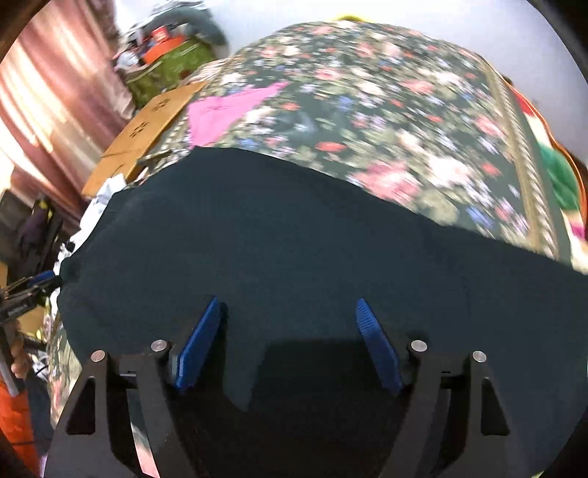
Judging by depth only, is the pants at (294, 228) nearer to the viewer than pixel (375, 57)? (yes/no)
Yes

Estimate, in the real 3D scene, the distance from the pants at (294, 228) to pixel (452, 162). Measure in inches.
Somewhere around 8.0in.

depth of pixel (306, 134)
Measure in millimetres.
Pixel (306, 134) sits about 249mm away.

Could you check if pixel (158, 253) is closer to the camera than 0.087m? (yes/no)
No

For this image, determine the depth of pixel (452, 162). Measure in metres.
Close to 0.193m.

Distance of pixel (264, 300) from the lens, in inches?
Looks like 4.9in.

